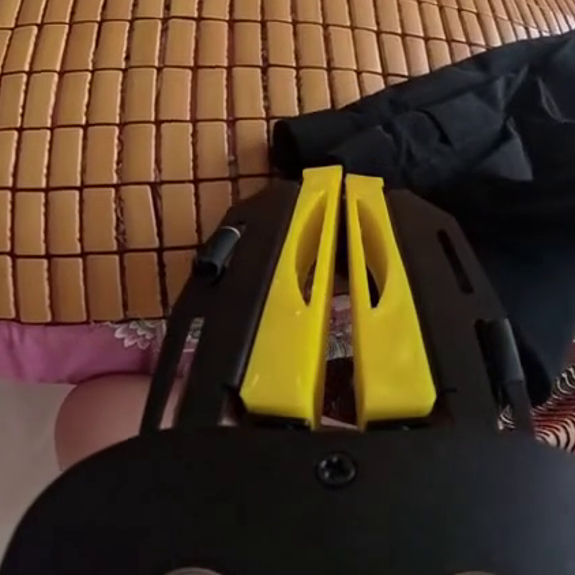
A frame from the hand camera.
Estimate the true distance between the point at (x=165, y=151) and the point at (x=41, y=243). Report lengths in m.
0.10m
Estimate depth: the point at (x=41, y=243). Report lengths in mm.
231mm
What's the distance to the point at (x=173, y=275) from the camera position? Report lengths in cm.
25cm
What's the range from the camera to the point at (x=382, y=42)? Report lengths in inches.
11in
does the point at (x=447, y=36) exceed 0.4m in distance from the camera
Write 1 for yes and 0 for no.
0
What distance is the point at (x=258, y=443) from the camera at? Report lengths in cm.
6cm
